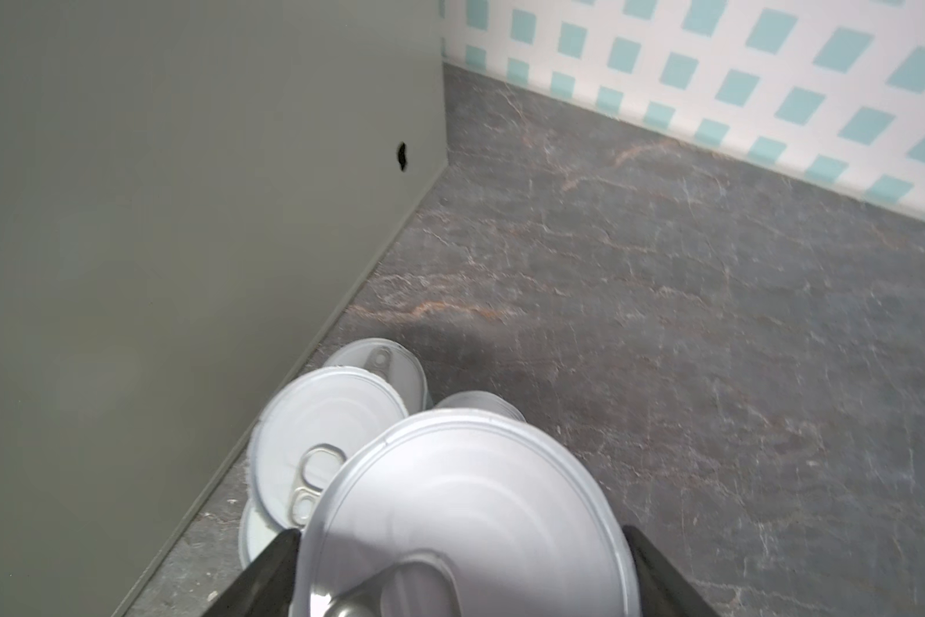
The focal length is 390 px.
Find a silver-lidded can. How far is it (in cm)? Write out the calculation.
Pixel: (466, 585)
Endpoints: (299, 553), (630, 553)
Size in pixels = 630 - 299 = 331 px
Real size: about 7.2 cm
Distance = focal length * real size / size in pixels = 390 * 7.2 / 331 = 8.5 cm
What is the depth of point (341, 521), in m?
0.09
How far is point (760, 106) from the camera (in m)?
0.41
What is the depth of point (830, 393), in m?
0.31
